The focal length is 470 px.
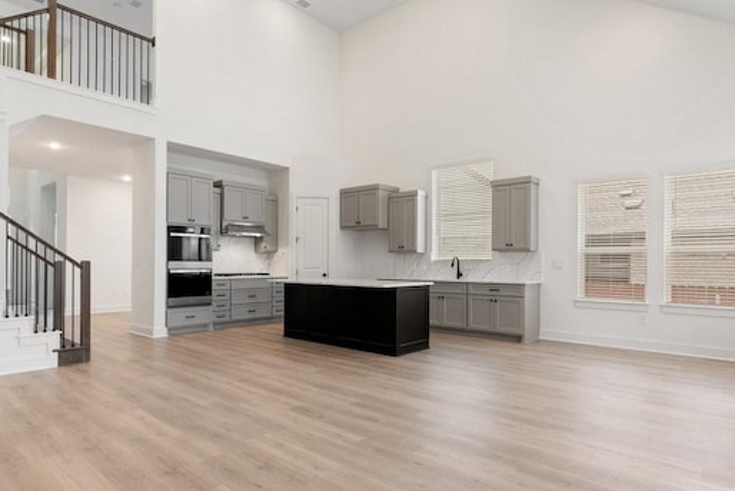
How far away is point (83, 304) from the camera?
5117 millimetres

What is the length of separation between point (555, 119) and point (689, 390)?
419 cm

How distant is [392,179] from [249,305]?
11.5 ft

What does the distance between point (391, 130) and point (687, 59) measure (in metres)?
4.70

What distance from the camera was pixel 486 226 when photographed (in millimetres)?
7640

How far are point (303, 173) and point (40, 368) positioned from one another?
17.9ft

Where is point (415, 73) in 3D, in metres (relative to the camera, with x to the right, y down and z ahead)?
(0.88, -3.14, 8.66)

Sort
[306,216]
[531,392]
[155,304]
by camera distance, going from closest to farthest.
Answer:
[531,392] < [155,304] < [306,216]

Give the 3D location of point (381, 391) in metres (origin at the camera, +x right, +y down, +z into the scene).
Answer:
(0.12, 1.27, 4.02)

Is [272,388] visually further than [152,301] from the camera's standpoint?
No

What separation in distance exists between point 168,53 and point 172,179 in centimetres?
188

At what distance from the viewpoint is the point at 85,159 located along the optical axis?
325 inches

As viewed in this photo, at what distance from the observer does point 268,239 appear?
905 cm

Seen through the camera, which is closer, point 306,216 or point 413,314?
point 413,314

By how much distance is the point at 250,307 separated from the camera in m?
8.30

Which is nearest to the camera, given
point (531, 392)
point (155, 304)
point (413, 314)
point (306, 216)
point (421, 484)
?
point (421, 484)

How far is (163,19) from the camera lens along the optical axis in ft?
23.3

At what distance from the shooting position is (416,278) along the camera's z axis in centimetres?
844

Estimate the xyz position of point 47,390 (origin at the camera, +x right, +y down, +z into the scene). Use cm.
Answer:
(-278, 126, 403)

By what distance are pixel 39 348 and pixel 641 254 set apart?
7200mm

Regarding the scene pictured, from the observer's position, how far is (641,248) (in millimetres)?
6146

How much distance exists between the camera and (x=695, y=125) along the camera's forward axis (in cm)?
575

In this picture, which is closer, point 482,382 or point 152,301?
point 482,382
